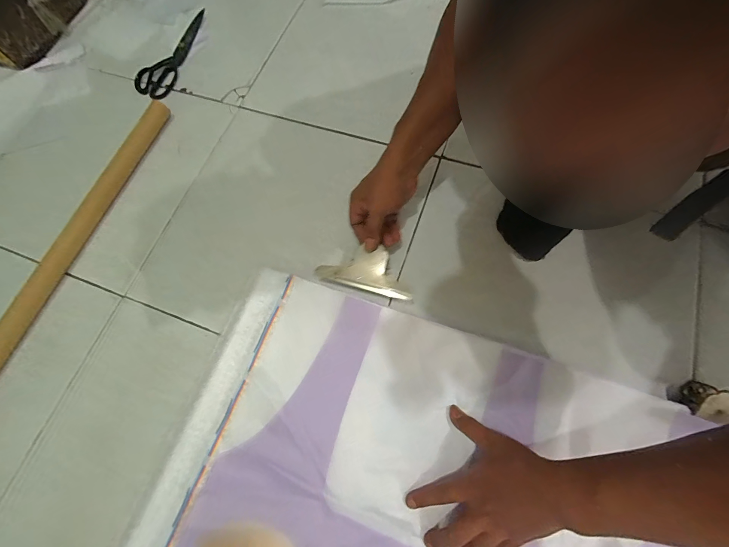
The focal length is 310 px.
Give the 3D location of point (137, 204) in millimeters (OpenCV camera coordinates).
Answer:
(-381, -116, 517)

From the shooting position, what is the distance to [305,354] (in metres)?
0.428

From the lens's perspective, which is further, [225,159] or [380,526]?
[225,159]

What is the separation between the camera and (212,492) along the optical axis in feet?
1.240

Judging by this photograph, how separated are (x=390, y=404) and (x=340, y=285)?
17.3 cm

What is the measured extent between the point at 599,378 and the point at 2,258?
0.962 m

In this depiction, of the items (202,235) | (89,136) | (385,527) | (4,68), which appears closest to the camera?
(385,527)

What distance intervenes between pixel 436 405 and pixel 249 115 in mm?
592

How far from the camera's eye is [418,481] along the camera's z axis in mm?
374

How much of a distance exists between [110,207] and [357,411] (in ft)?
1.700

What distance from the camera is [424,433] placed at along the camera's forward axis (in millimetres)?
391

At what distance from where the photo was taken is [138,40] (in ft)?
2.116

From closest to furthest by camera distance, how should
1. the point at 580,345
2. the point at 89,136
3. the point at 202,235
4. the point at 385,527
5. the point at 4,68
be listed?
the point at 385,527
the point at 580,345
the point at 202,235
the point at 89,136
the point at 4,68

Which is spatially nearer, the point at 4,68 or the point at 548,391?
the point at 548,391

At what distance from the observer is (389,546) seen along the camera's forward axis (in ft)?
1.171

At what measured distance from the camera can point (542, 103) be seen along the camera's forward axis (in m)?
0.367

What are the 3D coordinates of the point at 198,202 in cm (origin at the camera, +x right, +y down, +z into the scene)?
(-28.2, -12.0, 52.3)

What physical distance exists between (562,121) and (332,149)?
1.140 feet

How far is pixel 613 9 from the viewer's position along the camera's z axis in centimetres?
30.1

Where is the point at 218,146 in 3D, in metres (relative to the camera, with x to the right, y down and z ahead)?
(-0.262, -0.229, 0.554)

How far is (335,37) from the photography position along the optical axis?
64.3 cm

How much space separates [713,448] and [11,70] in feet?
3.881

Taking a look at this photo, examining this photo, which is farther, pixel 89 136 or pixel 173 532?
pixel 89 136
